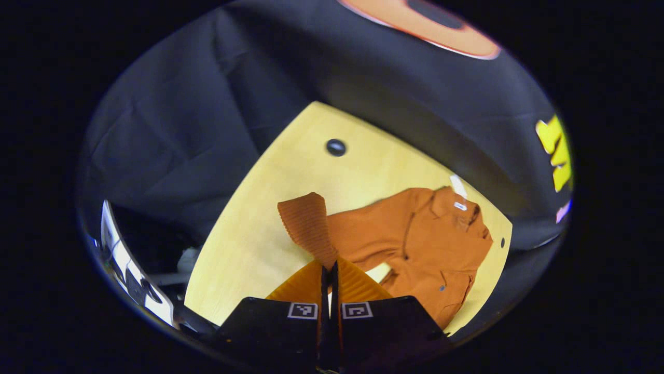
[request] Which one's nearer, the spot at (459,198) or the spot at (355,70)?
[reply] the spot at (355,70)
[request] Need depth of the spot at (385,78) from the camera.
[reply] 22.1 cm
[request] Which is closer to where the photo was taken from, the spot at (204,270) or the spot at (309,93)?
[reply] the spot at (204,270)
[request] In this picture, how far from the camera is the spot at (305,188)?
[reply] 34.7 cm
[request] Estimate the camera's range to the spot at (391,265).
[reply] 30.4 cm
[request] Using depth, how far is the spot at (305,188) from the spot at (355,70)?
[reply] 29.6 cm
[request] Using depth, how far is the spot at (459,198) from the spot at (385,78)?
[reply] 42.4 cm
